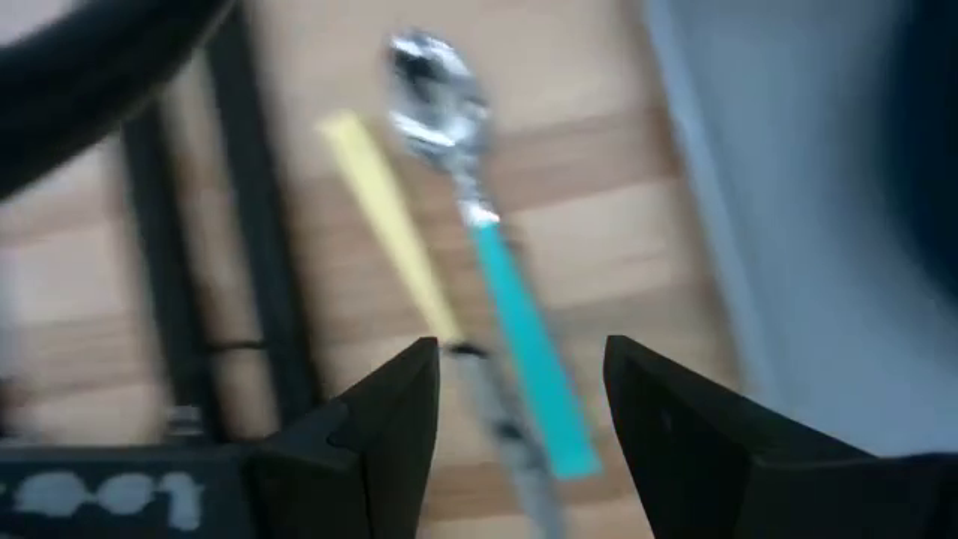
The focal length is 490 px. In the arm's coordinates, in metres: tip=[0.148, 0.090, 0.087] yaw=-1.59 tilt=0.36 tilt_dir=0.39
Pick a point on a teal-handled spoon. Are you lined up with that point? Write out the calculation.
Teal-handled spoon: at (502, 301)
Spot straight below the gripper: (542, 313)
Gap right in the image: about -0.018 m
Gap up in the image: about 0.005 m
Image right, in the arm's axes = (cos(yaw), sin(yaw)) = (cos(-1.59), sin(-1.59)) = (-0.019, -1.000)
Image up, in the arm's axes = (-sin(yaw), cos(yaw)) = (1.000, -0.019)
Move = gap right * image right + gap up * image up = -0.018 * (-0.019, -1.000) + 0.005 * (1.000, -0.019) = (0.005, 0.018) m
Target = tip + move = (0.148, 0.090) + (0.005, 0.018) = (0.153, 0.108) m
Length of the move = sqrt(0.005^2 + 0.018^2) = 0.019 m
Lined up (within 0.02 m)? 0.019 < 0.02, so yes
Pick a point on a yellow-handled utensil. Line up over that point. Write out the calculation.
Yellow-handled utensil: at (392, 225)
Spot straight below the gripper: (542, 313)
Gap right in the image: about -0.067 m
Gap up in the image: about 0.040 m
Image right, in the arm's axes = (cos(yaw), sin(yaw)) = (cos(-1.59), sin(-1.59)) = (-0.019, -1.000)
Image up, in the arm's axes = (-sin(yaw), cos(yaw)) = (1.000, -0.019)
Move = gap right * image right + gap up * image up = -0.067 * (-0.019, -1.000) + 0.040 * (1.000, -0.019) = (0.041, 0.066) m
Target = tip + move = (0.148, 0.090) + (0.041, 0.066) = (0.189, 0.156) m
Length of the move = sqrt(0.041^2 + 0.066^2) = 0.078 m
Already lined up (within 0.02 m)? 0.078 >= 0.02, so no
